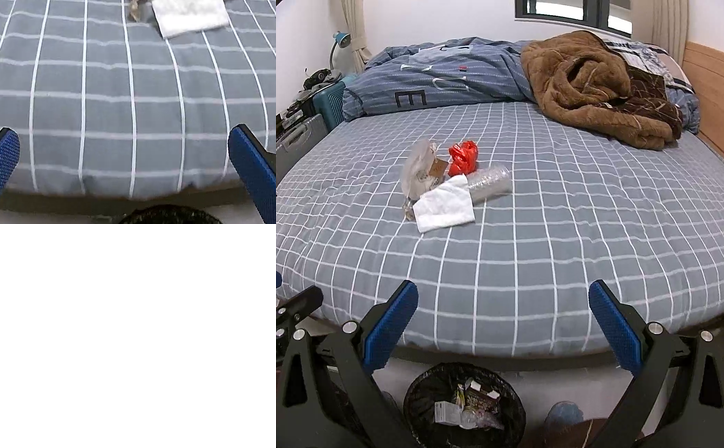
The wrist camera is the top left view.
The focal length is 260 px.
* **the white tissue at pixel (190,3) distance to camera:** 29.7 centimetres
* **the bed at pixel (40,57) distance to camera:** 25.5 centimetres
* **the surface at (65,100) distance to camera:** 24.3 centimetres
